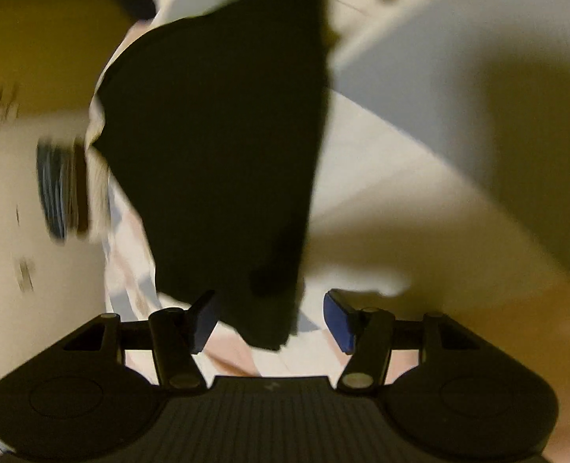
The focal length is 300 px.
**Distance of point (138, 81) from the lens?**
Close to 25.5 centimeters.

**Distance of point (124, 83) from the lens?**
Close to 28.7 centimeters.

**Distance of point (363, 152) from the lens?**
Close to 10.9 centimeters.

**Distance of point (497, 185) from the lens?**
Close to 7.4 centimeters.

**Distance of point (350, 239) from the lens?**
Close to 12.4 centimeters.

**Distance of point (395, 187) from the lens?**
Close to 10.3 centimeters.

